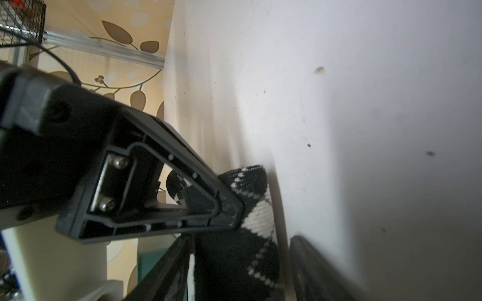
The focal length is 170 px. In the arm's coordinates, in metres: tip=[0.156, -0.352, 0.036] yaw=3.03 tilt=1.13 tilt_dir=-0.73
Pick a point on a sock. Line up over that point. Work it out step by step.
Sock: pixel (258, 216)
Where the gripper would land: (239, 247)
Offset right in the picture ≈ 0.009 m
Offset up in the picture ≈ 0.017 m
Picture right, in the arm's axes = (cos(yaw), sin(yaw)) = (cos(3.03), sin(3.03)) = (-0.994, 0.111)
Picture up, in the arm's axes = (-sin(yaw), cos(yaw)) = (-0.111, -0.994)
Move = offset right × picture right + offset up × picture up = 0.009 × (-0.994, 0.111) + 0.017 × (-0.111, -0.994) = (-0.011, -0.016) m
Target = tip + move = (0.156, -0.352) + (-0.011, -0.016) = (0.145, -0.368) m
Length of the move = √((-0.011)² + (-0.016)²) = 0.019 m
Lined up already (within 0.02 m)? 0.019 < 0.02, so yes
